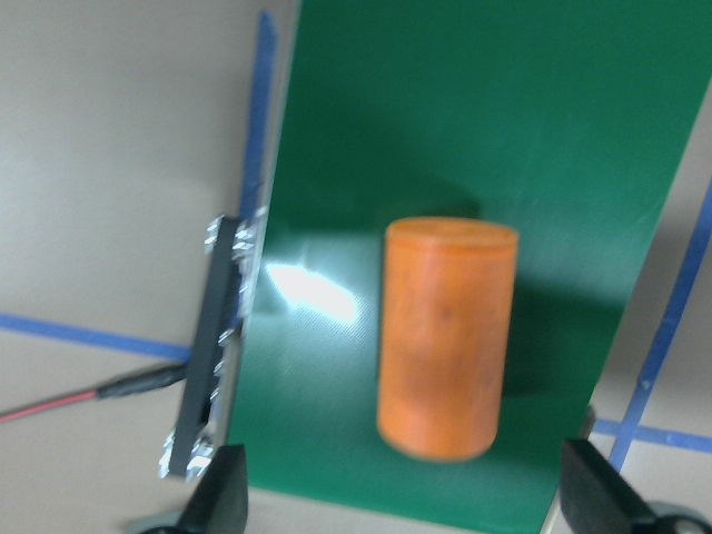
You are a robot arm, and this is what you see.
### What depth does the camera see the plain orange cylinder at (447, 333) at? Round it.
18 cm

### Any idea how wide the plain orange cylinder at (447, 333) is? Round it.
5 cm

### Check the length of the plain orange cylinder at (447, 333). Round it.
9 cm

